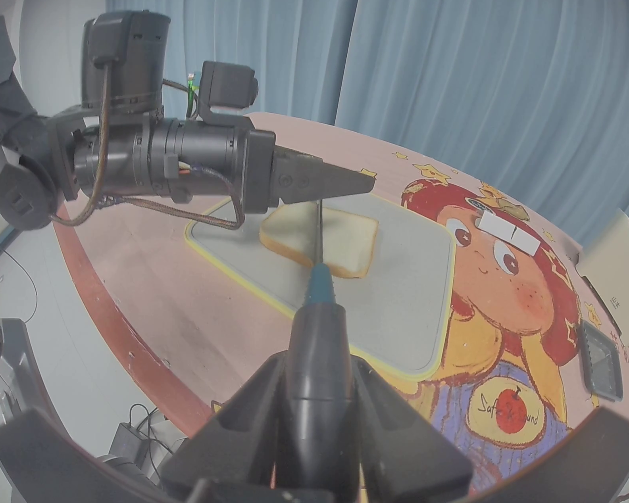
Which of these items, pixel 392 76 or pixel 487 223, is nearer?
pixel 487 223

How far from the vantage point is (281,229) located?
0.619 ft

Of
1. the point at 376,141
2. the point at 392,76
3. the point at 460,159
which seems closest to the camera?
the point at 376,141

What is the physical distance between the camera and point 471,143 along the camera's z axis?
2.244 feet

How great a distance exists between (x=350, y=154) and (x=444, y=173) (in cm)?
21.0

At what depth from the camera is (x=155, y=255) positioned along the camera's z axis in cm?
16.8

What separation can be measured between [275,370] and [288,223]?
0.143 metres

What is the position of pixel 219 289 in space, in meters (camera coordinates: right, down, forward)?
(-0.076, 0.030, 0.155)

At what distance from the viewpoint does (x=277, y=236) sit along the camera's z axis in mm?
183

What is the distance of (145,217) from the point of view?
0.652 ft

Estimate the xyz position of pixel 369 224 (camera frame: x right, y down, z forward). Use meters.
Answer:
(0.057, -0.028, 0.208)

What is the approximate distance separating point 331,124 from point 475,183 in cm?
78.6

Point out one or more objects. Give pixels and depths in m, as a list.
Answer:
- cutting board (391, 293): 0.166 m

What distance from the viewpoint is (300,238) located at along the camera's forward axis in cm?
18.4

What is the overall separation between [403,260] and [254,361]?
15.8cm

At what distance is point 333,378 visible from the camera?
2.38 inches

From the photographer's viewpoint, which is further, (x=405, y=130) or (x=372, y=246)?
(x=405, y=130)

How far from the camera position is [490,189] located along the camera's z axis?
0.374m
